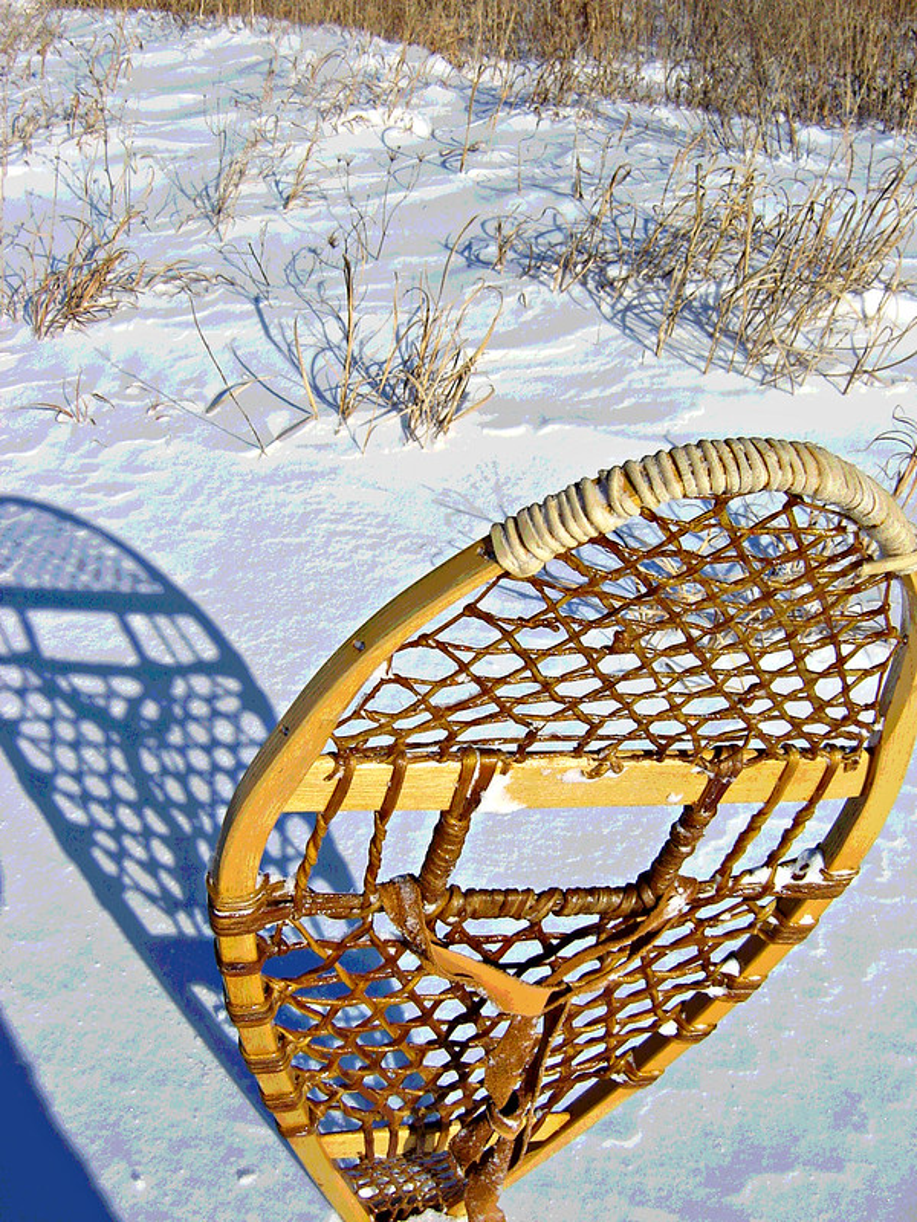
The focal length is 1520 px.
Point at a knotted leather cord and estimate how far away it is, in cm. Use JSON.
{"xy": [456, 822], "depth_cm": 86.9}
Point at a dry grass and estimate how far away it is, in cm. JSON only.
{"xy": [399, 359], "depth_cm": 181.0}
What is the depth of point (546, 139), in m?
2.40
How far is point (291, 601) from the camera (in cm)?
145.9
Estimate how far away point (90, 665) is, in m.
1.39
